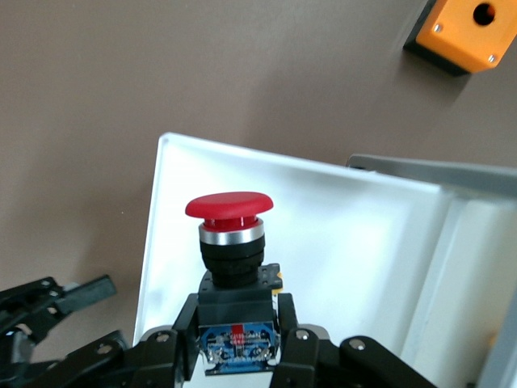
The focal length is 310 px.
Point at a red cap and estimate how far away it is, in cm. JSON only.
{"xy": [230, 207], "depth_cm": 13.6}
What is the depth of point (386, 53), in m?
0.368
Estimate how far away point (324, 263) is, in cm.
28.6
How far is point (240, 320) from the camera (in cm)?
13.5
